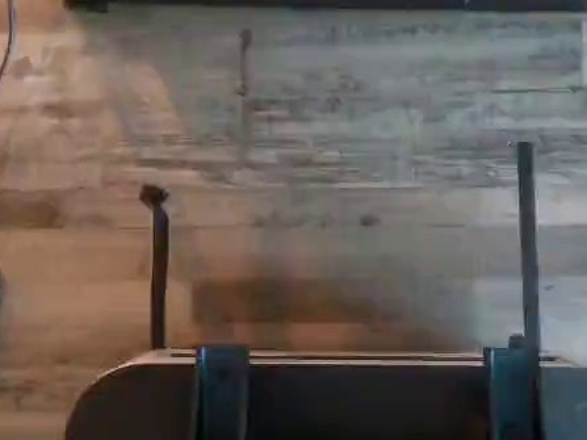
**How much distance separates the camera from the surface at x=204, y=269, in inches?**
41.8 inches

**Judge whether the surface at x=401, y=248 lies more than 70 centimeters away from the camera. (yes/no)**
yes

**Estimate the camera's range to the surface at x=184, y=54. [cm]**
107.0 centimeters

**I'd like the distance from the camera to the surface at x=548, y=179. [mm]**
1027 millimeters

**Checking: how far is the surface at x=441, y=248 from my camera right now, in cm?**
103.5 centimeters

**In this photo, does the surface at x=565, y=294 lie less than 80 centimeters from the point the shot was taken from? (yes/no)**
no

